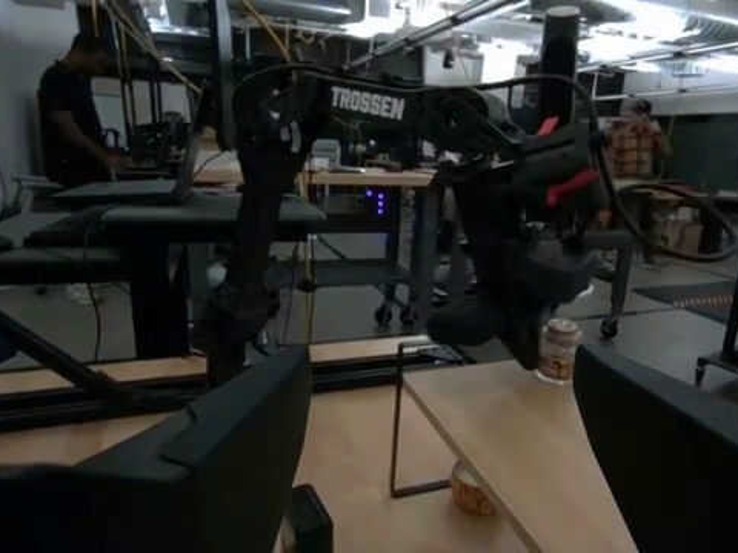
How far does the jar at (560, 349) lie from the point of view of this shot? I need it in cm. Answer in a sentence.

The jar at (560, 349) is at a depth of 48.9 centimeters.

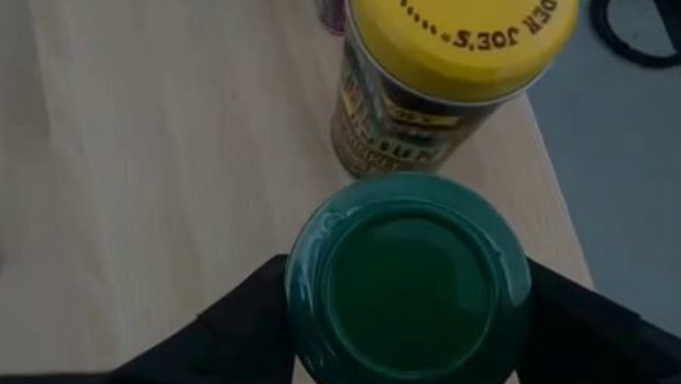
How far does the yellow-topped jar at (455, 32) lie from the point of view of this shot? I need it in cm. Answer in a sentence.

The yellow-topped jar at (455, 32) is at a depth of 9.4 centimeters.

